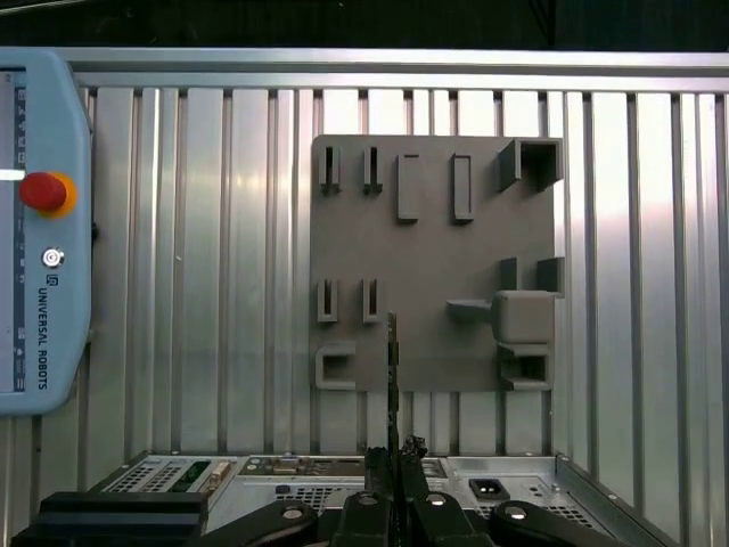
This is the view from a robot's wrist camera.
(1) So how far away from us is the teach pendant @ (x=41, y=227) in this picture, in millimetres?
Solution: 351mm
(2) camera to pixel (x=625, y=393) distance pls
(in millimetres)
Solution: 386mm
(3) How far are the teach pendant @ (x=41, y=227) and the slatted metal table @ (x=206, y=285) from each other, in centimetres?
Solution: 13.2cm
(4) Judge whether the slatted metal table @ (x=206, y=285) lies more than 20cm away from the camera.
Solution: yep
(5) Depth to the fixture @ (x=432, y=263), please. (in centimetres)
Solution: 38.0cm
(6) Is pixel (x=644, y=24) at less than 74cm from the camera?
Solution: nope
